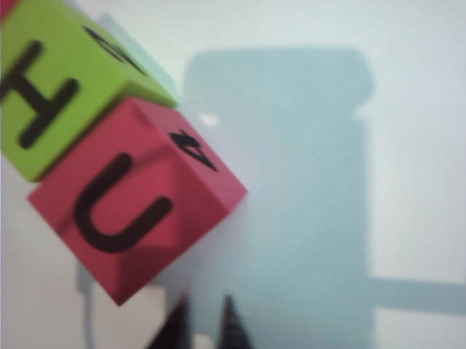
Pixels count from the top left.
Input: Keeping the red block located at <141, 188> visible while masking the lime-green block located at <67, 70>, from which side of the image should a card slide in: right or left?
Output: left
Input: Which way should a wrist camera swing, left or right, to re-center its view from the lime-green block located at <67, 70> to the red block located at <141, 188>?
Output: right
